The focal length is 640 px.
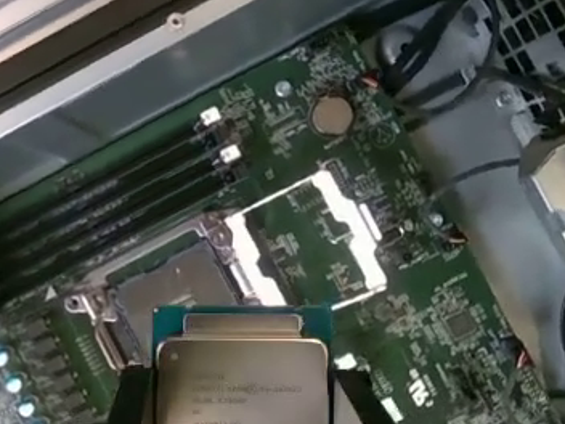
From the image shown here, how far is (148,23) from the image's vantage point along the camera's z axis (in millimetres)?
170

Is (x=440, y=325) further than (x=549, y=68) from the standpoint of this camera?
Yes

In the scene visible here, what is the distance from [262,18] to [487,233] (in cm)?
17.9

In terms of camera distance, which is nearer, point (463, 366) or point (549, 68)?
point (549, 68)

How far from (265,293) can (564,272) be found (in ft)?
0.521

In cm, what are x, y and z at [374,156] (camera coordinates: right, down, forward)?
(4.5, -2.8, 32.8)

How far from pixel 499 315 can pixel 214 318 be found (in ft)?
0.708

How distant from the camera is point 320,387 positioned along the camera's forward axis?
0.157 meters

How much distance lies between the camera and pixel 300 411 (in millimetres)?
157

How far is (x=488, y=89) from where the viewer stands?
348 millimetres

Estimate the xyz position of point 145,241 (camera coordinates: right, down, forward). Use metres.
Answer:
(-0.069, 0.015, 0.316)

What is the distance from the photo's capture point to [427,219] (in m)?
0.329

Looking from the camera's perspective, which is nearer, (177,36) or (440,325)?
(177,36)

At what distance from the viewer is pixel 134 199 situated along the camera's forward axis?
314 millimetres

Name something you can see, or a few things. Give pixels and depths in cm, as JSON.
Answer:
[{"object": "cpu cover", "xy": [321, 228], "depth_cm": 32.5}]

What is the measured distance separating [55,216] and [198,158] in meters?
0.079

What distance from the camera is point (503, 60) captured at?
33.9 cm

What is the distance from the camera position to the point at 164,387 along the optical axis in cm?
15.4
